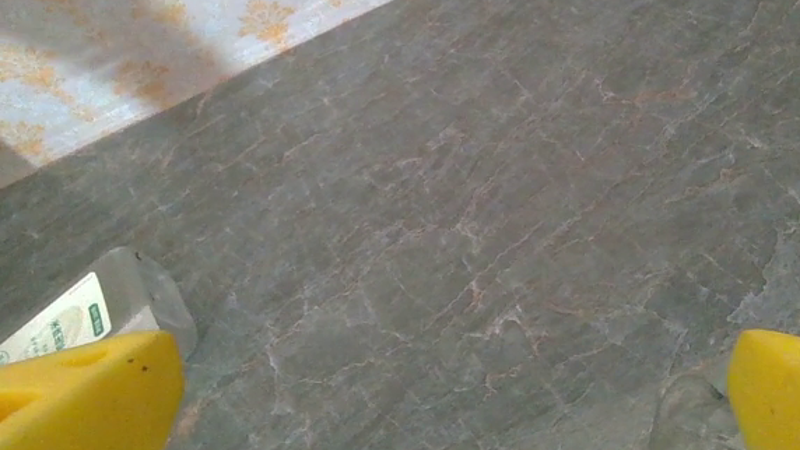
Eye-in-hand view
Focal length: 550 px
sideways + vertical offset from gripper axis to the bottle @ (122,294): 212 millimeters left, 162 millimeters down
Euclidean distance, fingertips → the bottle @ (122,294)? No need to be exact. Approx. 335 millimeters
